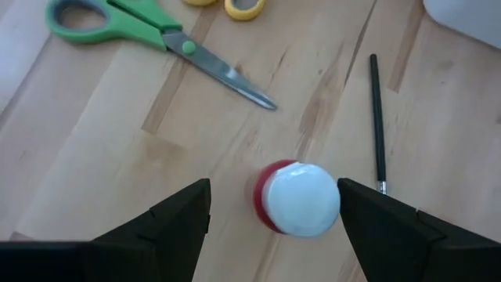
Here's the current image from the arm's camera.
**What side-to-side motion aligns the claw with the pale cap @ (x=301, y=199)? Measure in inches. Tell me briefly.**
Maybe 0.3 in to the right.

**Measure the sideways offset of the thin brush @ (x=377, y=117) from the jaws. Measure in inches. Answer in a sentence.**
My estimate is 3.5 in to the right.

**What is the projected distance from the fingertips to the thin brush @ (x=377, y=117) along the approach direction? Measure in inches. Tell me briefly.**
4.0 in.

**What's the camera's distance to the pale cap @ (x=301, y=199)? Measure in inches. Tell me briefly.**
Estimated at 3.7 in.

